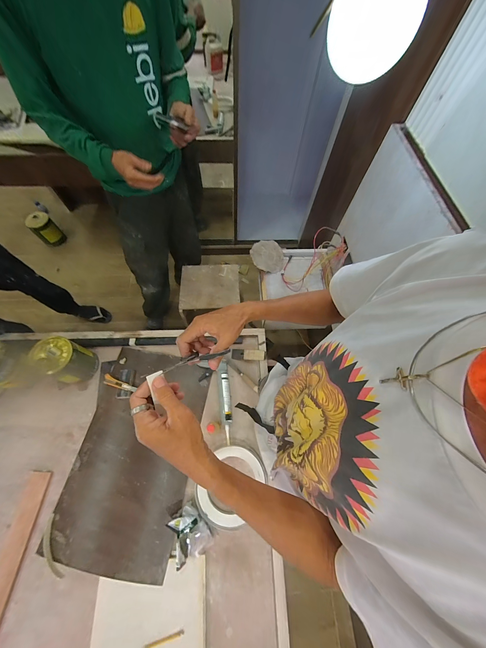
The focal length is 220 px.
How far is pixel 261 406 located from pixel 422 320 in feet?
1.55

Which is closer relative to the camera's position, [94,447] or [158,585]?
[158,585]

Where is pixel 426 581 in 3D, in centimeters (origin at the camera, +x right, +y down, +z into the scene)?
(13.6, 19.1, 16.6)

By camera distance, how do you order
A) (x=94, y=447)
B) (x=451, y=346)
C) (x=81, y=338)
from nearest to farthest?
(x=451, y=346) < (x=94, y=447) < (x=81, y=338)

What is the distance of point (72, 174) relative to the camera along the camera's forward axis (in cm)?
131.2

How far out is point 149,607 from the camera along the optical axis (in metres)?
0.74

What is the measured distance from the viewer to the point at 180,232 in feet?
4.18

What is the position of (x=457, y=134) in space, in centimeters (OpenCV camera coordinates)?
(53.2, -47.0, 55.6)

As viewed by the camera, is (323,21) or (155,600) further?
(155,600)

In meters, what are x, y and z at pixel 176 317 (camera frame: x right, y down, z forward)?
(-0.484, -0.050, 1.626)

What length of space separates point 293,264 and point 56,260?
178.2 centimetres

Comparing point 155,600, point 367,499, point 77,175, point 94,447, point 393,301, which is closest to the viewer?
point 367,499

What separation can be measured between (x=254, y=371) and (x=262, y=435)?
52.0 cm

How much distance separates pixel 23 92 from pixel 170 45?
0.44 m

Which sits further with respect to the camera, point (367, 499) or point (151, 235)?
point (151, 235)

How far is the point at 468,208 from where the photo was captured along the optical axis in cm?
51.2

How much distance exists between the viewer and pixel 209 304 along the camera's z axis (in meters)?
1.27

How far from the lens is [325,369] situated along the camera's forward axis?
0.982 ft

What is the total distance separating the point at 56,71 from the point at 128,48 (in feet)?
0.67

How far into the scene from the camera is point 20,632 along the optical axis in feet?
2.40

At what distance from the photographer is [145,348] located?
1120 mm

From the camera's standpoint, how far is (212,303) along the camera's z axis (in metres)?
1.27

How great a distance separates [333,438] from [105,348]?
1166 mm
